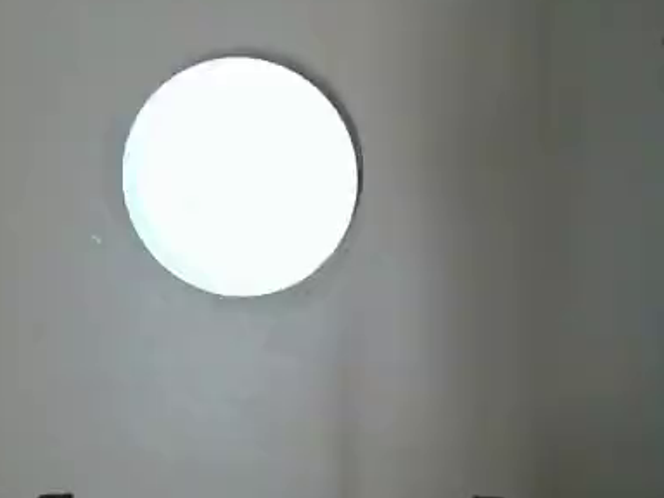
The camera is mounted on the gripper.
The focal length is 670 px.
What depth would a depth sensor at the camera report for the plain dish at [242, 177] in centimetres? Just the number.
54
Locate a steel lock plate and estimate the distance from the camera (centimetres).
Not in view
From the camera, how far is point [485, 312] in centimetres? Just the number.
55
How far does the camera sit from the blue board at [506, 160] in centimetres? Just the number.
No blue board in view
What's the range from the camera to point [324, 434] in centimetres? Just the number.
57
